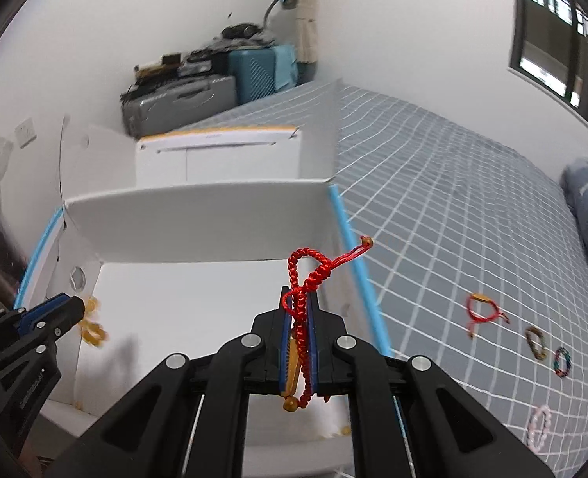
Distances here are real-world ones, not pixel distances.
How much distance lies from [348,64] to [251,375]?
132.1 cm

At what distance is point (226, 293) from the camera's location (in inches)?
10.70

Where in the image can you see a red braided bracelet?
[306, 290]

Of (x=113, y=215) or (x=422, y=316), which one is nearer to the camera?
(x=113, y=215)

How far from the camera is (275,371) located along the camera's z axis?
0.224ft

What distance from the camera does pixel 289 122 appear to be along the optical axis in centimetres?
72.1

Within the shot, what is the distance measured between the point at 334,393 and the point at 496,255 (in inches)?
18.92

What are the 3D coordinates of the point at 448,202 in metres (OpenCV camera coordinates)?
(0.355, -0.083, 0.469)

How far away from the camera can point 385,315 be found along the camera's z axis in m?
0.262

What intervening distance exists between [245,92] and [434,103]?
0.850 meters

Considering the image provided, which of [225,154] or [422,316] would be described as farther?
[225,154]

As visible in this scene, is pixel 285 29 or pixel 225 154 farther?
pixel 285 29

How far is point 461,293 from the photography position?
11.21 inches

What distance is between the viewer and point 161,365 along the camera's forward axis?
0.062m

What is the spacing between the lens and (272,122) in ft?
2.350

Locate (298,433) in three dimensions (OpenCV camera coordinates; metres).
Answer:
(0.002, 0.182, 0.171)

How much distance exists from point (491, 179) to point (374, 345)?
805 millimetres

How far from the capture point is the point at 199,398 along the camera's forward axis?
0.065 m
